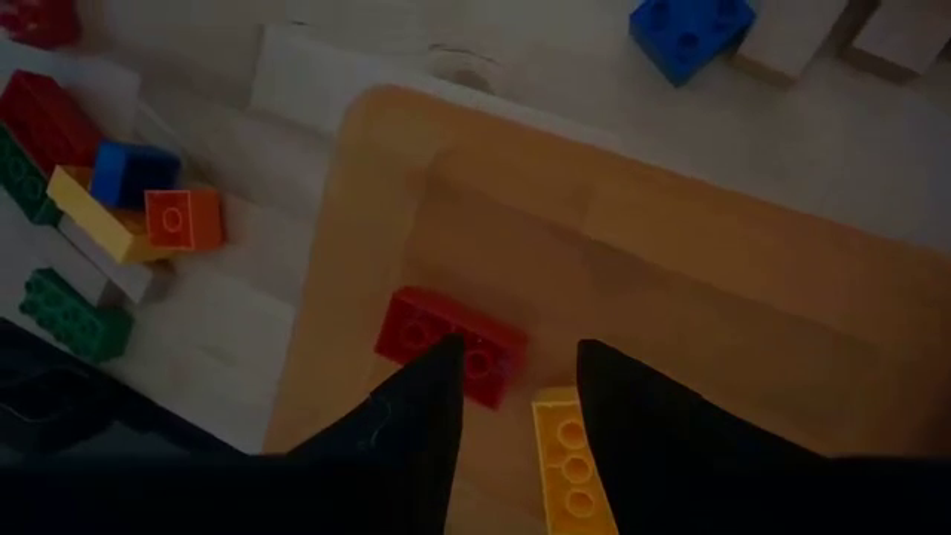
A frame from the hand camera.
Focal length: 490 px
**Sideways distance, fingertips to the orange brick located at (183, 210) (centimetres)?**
Best guess: 16.9 cm to the left.

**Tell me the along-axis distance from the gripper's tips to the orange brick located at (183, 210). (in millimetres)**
About 154 mm.

